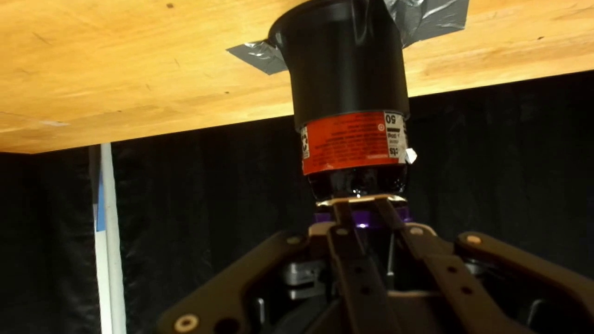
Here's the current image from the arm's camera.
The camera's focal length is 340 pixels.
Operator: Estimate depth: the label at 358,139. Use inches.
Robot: I'd say 8.3 inches.
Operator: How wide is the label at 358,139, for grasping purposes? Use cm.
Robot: Around 3.3 centimeters, I'd say.
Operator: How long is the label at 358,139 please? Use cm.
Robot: around 6.8 centimeters
